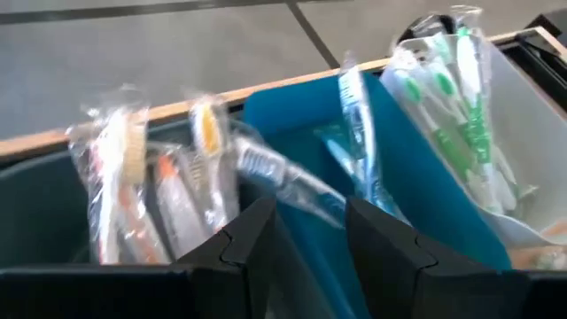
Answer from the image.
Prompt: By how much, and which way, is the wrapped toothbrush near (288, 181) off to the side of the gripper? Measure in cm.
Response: 0.9 centimeters to the left.

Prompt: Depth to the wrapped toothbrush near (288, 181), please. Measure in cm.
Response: 16.5 centimeters.

